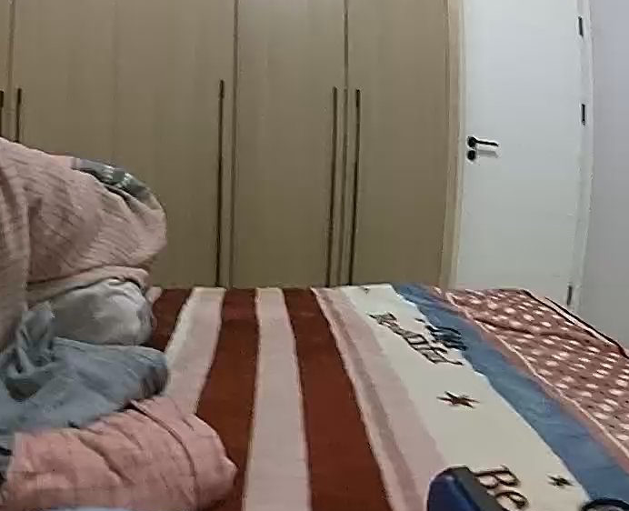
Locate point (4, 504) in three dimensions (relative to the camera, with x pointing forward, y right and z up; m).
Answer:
(0.349, -0.233, -0.190)

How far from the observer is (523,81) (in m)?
2.725

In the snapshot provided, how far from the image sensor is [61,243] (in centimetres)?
70.5

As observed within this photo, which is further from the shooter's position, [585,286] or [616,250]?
[585,286]

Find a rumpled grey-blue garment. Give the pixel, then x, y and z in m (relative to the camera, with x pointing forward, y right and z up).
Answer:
(64, 383), at (0.498, -0.243, -0.124)

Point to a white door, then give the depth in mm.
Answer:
(521, 127), 2764 mm

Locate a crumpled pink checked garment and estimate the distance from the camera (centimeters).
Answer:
(110, 458), 41.5 centimeters

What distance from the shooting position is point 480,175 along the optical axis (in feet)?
9.087

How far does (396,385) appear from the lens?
780 millimetres

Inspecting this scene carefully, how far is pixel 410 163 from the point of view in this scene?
2.131m

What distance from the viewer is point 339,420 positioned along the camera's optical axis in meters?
0.657

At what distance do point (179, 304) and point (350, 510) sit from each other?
30.66 inches

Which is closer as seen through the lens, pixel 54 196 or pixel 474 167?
pixel 54 196

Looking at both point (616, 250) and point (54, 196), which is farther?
point (616, 250)

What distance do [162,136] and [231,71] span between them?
354 millimetres

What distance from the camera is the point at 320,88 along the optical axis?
2033mm

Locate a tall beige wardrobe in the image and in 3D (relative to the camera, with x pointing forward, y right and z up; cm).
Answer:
[238, 64], at (197.2, -25.8, 71.1)

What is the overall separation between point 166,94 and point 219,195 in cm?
42.6

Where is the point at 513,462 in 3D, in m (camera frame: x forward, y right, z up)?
(0.561, 0.228, -0.218)

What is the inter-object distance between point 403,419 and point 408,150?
1.598 metres

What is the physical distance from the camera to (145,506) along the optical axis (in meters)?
0.407
